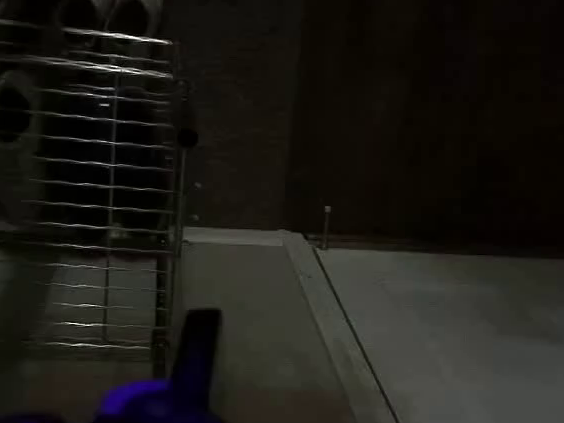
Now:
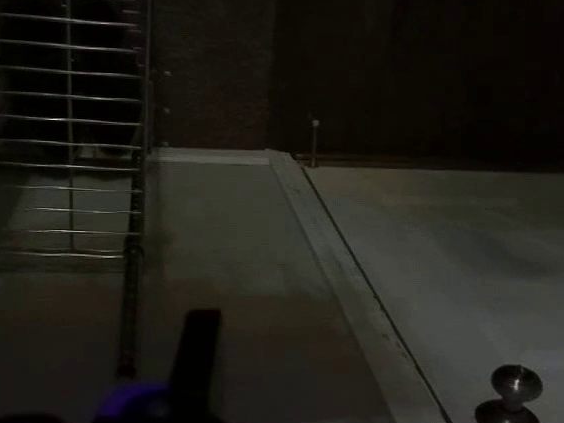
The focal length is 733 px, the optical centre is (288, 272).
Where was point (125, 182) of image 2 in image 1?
[150, 264]
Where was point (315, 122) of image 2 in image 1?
[327, 208]
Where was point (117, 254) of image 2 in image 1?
[145, 345]
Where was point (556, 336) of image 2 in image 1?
out of view
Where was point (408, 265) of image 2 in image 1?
[412, 358]
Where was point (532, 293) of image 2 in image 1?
[526, 390]
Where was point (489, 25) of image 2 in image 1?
[492, 122]
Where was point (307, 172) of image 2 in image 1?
[318, 255]
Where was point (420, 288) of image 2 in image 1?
[422, 382]
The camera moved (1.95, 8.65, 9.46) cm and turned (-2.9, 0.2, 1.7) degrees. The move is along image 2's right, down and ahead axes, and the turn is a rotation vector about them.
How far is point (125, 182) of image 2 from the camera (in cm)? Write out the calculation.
Same point in image 1: (150, 264)
Lens distortion: small
With the camera's turn undone = (150, 264) rotated by (2.9, -0.2, -1.7) degrees = (146, 231)
Shift in y = 231 - 182 = 49 px
Pixels from centre = 231 - 272 = -41 px
Depth = (focal length * move down - pixels from centre * move ahead) / shift = (733 * 8.65 - (-41) * 9.46) / 49 = (6340.45 - (-387.86)) / 49 = 6728.31 / 49 = 137.3 cm
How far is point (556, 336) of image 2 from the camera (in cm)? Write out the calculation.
Same point in image 1: out of view, so can't triangulate
Depth ~ 96.6 cm
